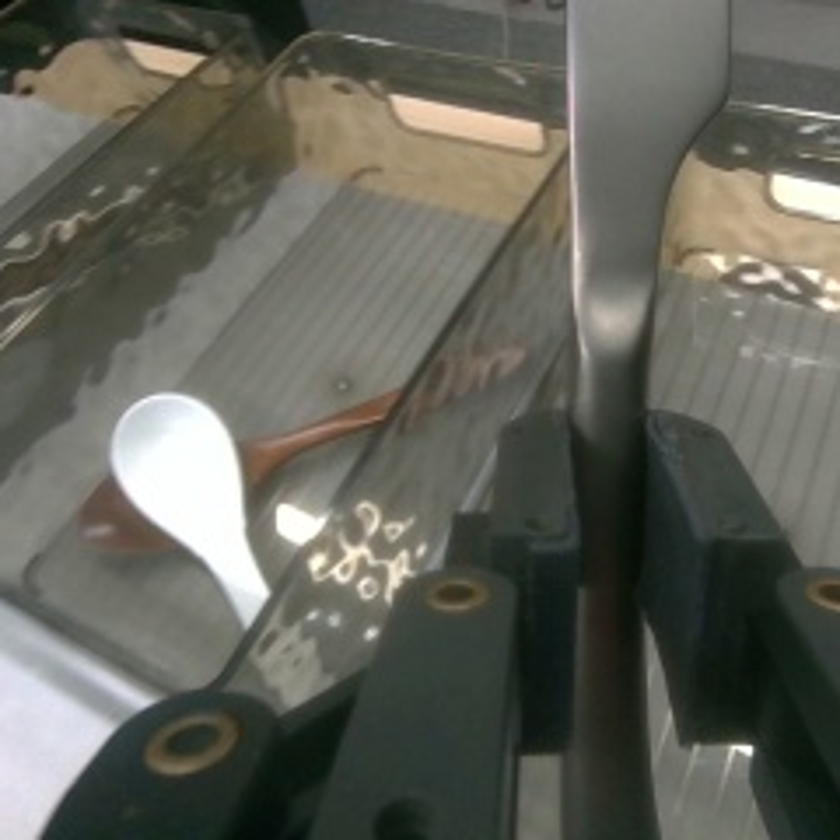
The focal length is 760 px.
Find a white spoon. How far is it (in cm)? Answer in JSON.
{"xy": [176, 463], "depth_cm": 28.4}
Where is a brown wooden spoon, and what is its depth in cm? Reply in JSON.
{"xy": [120, 533], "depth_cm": 28.0}
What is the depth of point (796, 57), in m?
1.481
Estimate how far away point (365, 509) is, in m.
0.223
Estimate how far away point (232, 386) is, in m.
0.333
